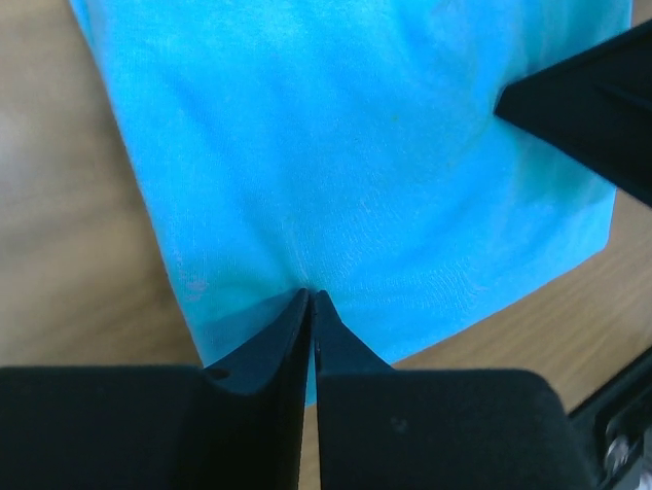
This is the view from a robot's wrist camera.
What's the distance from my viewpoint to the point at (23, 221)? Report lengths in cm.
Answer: roughly 11.0 centimetres
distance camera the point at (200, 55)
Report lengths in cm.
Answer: roughly 11.3 centimetres
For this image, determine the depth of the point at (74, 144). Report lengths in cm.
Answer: roughly 11.2 centimetres
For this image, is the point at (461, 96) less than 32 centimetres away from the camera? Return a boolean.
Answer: true
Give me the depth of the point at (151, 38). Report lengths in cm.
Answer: roughly 10.7 centimetres
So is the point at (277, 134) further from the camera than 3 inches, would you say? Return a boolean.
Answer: true
